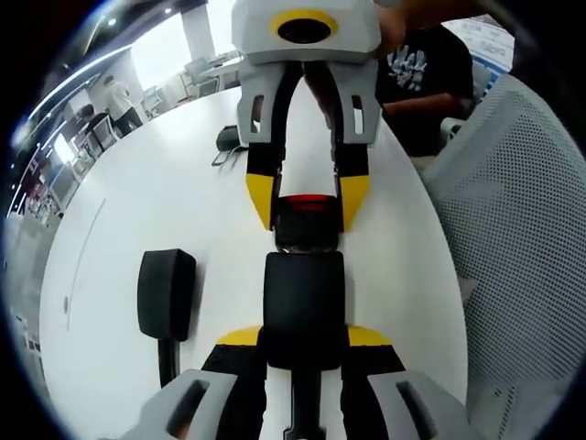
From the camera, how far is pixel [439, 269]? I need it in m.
0.134
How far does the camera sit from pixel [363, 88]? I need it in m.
0.096
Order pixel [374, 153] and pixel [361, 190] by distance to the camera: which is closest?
pixel [361, 190]
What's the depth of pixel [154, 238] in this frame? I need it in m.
0.172
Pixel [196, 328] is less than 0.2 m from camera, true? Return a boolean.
true
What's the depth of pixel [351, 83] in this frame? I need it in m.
0.095
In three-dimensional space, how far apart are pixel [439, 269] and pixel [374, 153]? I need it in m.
0.152
